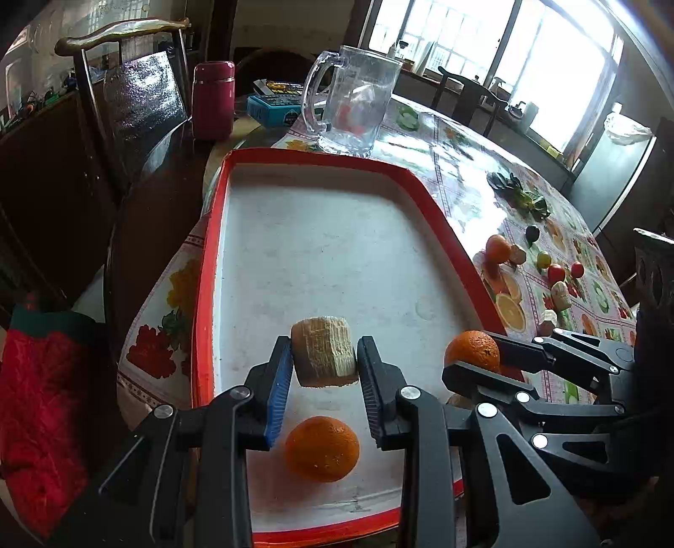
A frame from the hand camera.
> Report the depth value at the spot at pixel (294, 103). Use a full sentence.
Looking through the camera, the spot at pixel (294, 103) is about 0.347 m away.
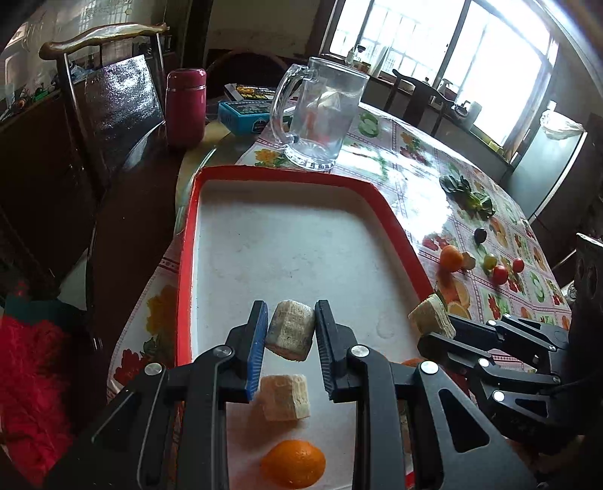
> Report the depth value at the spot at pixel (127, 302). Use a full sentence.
Looking through the camera, the spot at pixel (127, 302) is about 0.168 m away.
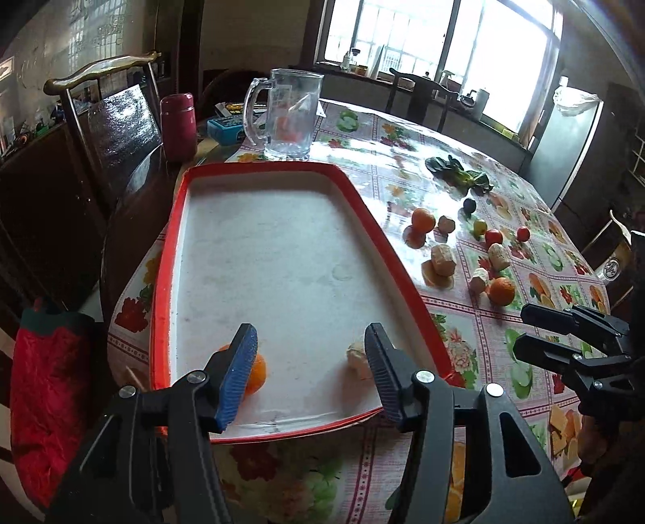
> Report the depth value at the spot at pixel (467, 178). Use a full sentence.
Looking through the camera, the spot at pixel (467, 178) is about 0.423 m away.
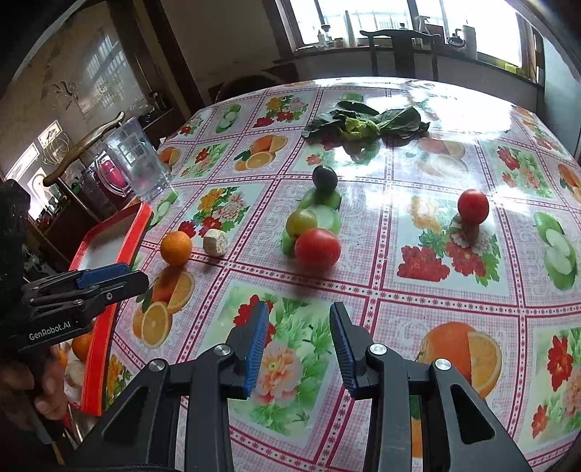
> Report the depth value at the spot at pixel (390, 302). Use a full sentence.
Looking through the camera, the spot at pixel (390, 302) is about 0.138 m away.
